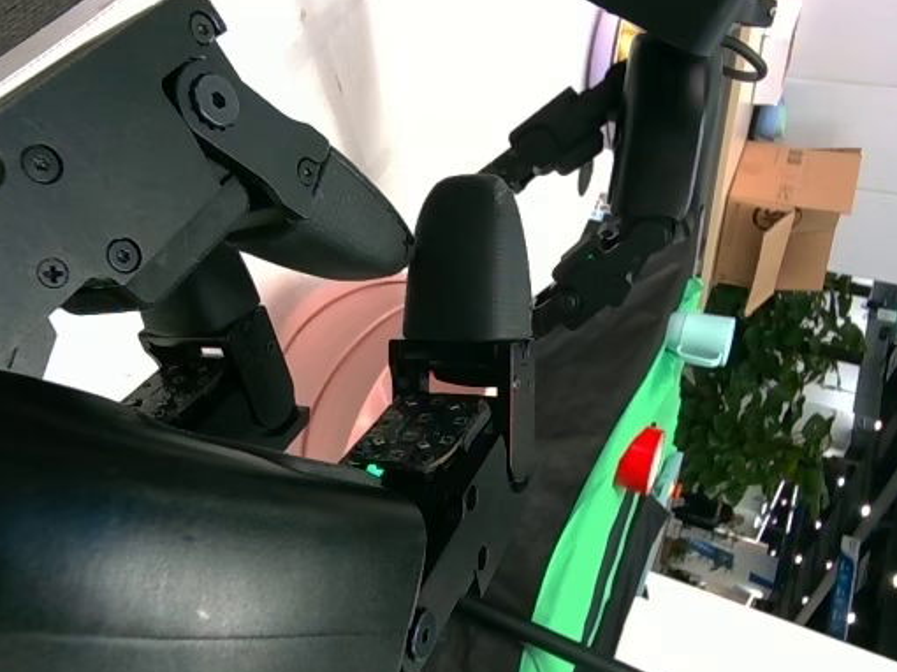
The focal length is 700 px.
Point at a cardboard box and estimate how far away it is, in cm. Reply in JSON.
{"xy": [790, 196], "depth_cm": 194.2}
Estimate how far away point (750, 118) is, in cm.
201.1
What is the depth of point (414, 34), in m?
0.411
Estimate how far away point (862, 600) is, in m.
5.408
